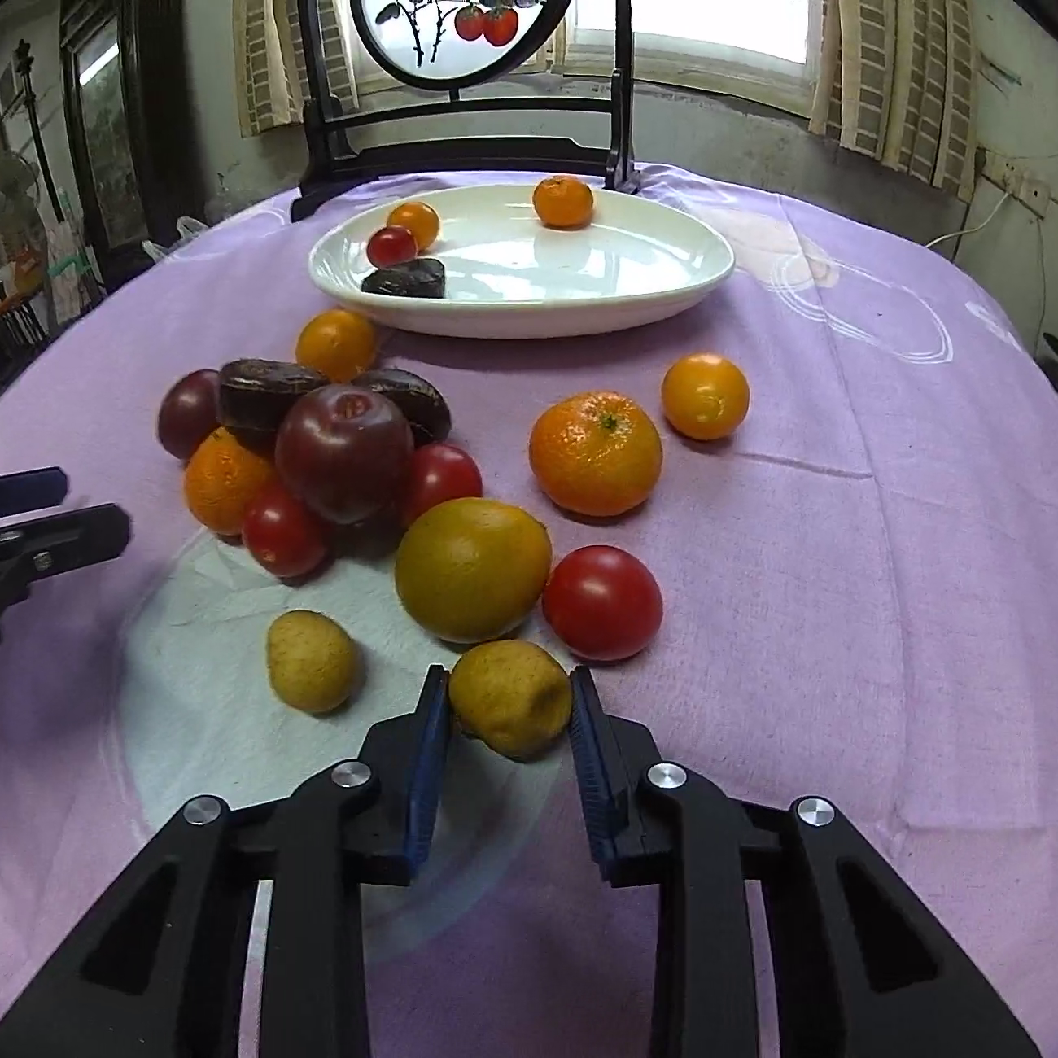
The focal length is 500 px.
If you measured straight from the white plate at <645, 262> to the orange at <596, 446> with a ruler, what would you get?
20.9 cm
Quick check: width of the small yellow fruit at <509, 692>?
2.9 cm
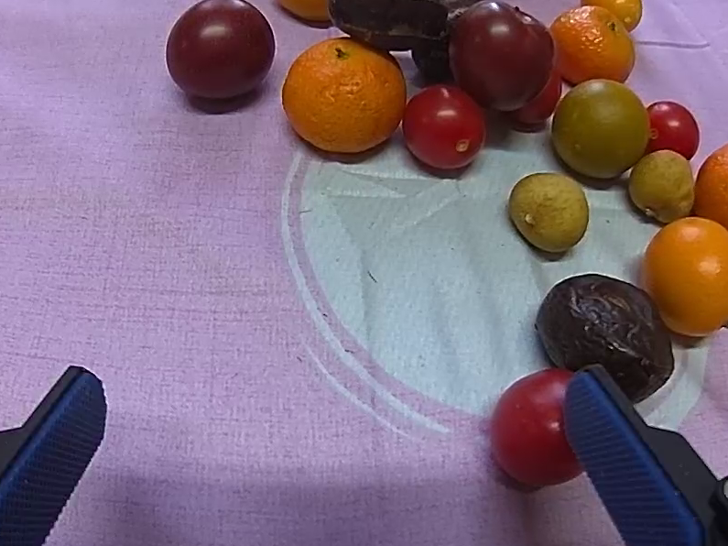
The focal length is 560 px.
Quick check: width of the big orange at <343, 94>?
4.3 cm
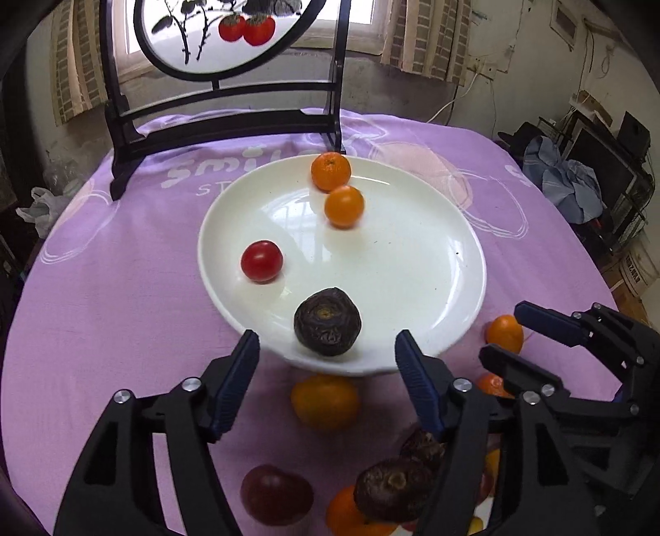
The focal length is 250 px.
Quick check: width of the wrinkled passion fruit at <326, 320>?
4.2 cm
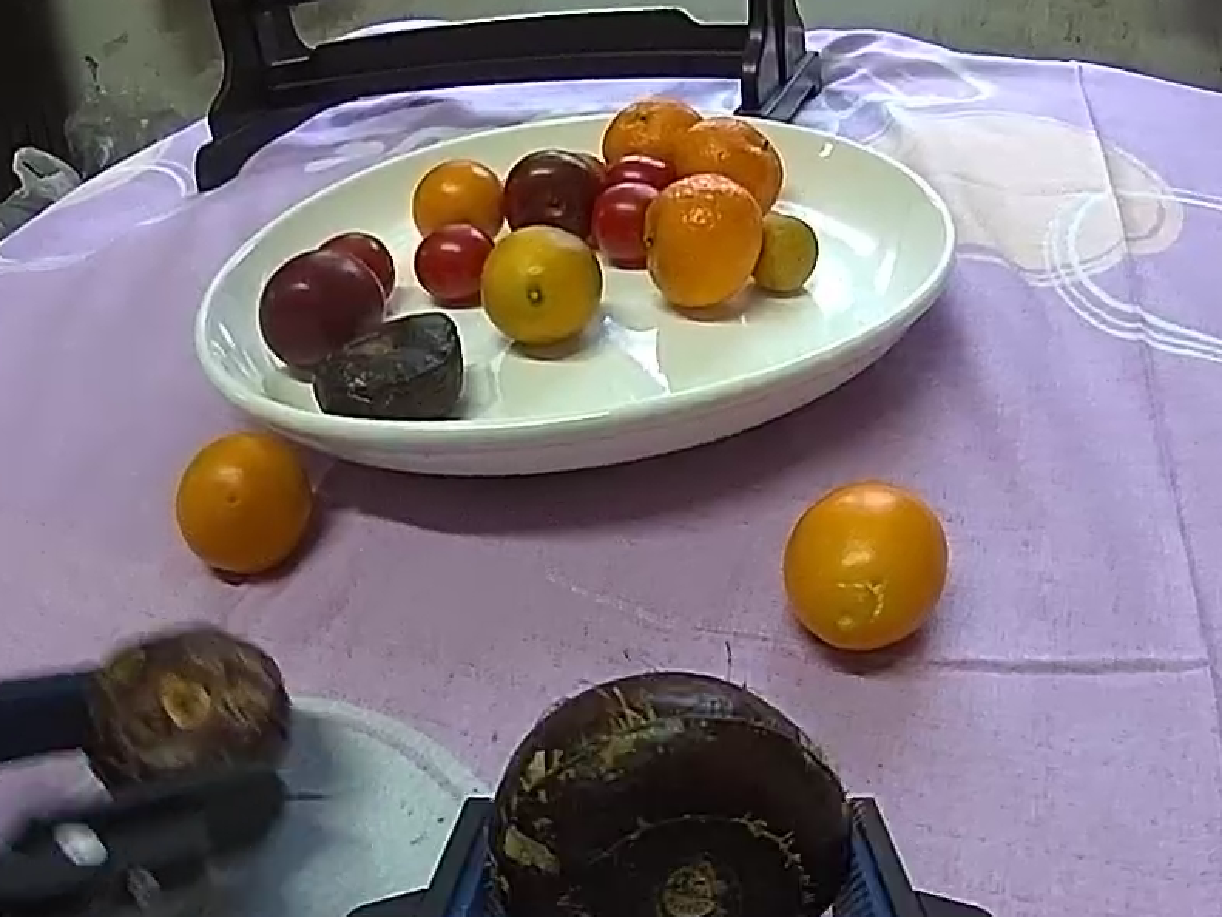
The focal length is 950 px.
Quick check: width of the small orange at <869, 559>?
3.4 cm
